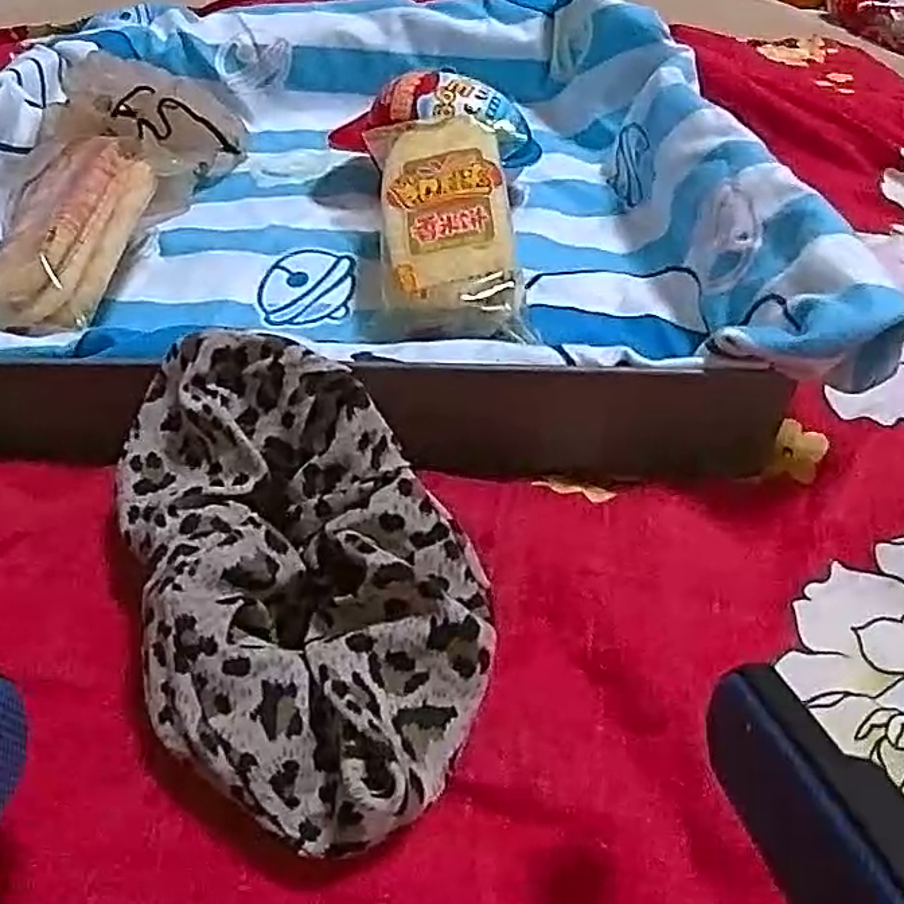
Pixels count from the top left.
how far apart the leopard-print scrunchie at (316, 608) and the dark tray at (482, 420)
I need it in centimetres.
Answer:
~7.4 cm
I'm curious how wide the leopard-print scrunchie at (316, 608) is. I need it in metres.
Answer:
~0.062 m
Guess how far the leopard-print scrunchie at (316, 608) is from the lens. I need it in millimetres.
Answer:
~153 mm
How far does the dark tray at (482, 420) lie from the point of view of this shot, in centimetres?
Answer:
~20.6 cm
